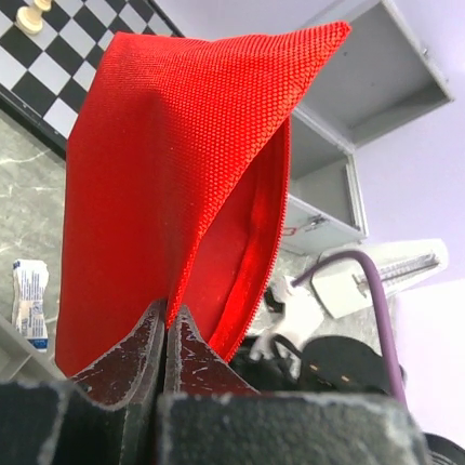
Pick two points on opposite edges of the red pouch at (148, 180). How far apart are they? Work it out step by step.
Real span ≈ 9.4 cm
Edge pixels: (67, 153), (282, 224)
Apparent span = sqrt((282 - 67)^2 + (224 - 153)^2) = 226 px
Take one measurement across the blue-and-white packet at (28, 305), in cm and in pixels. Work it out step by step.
Real span ≈ 2.5 cm
Edge pixels: (13, 305), (42, 306)
Apparent span = sqrt((42 - 13)^2 + (306 - 305)^2) = 29 px
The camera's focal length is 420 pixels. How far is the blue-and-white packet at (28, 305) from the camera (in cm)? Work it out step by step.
Depth = focal length * real span / apparent span = 420 * 2.5 / 29 = 36.2 cm
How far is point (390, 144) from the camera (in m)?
0.73
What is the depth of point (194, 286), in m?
0.19
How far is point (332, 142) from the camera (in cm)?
68.2
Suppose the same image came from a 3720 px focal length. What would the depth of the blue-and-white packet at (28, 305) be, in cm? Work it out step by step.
Depth = focal length * real span / apparent span = 3720 * 2.5 / 29 = 320.7 cm
